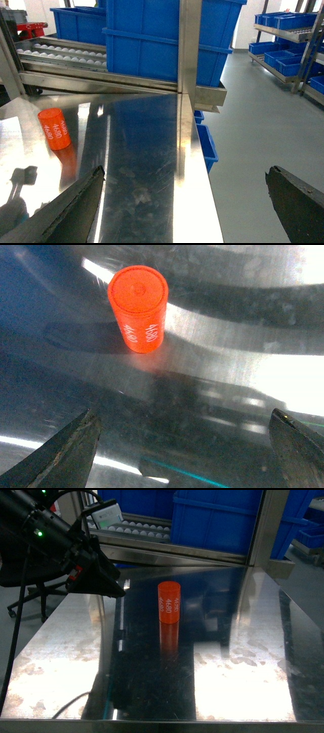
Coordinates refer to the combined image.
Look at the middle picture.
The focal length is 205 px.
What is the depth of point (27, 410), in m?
0.21
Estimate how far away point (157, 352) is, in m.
0.24
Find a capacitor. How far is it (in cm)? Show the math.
Location: (138, 307)
Opposite edges: (115, 318), (167, 298)
Apparent span = sqrt((167 - 115)^2 + (318 - 298)^2) = 56 px
Actual span: about 4.8 cm
Distance = focal length * actual span / apparent span = 205 * 4.8 / 56 = 17.6 cm
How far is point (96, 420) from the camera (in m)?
0.10
